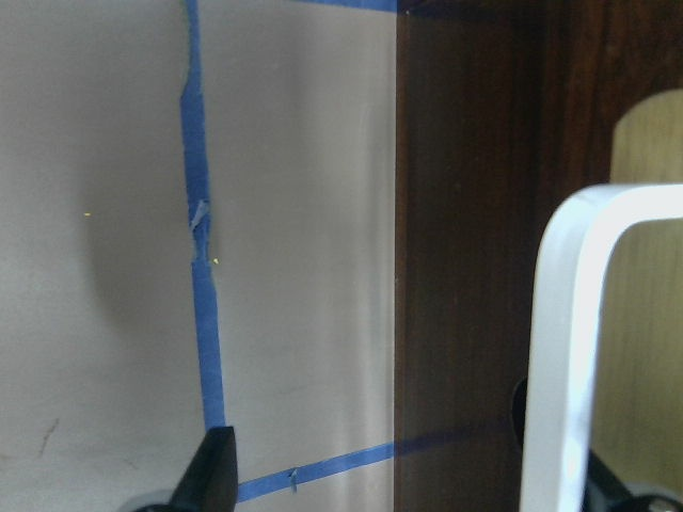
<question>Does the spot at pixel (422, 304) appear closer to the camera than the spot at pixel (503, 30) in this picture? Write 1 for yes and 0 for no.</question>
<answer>0</answer>
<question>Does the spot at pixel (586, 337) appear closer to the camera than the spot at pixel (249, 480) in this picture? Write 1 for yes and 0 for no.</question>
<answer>1</answer>
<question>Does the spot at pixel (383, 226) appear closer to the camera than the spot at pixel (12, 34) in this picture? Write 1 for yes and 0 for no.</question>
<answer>0</answer>
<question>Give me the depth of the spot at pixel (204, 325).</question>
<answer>23.4 centimetres</answer>
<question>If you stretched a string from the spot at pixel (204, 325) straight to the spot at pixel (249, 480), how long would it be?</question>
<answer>8.7 centimetres</answer>
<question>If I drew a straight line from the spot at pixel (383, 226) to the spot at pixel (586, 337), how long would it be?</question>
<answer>15.1 centimetres</answer>
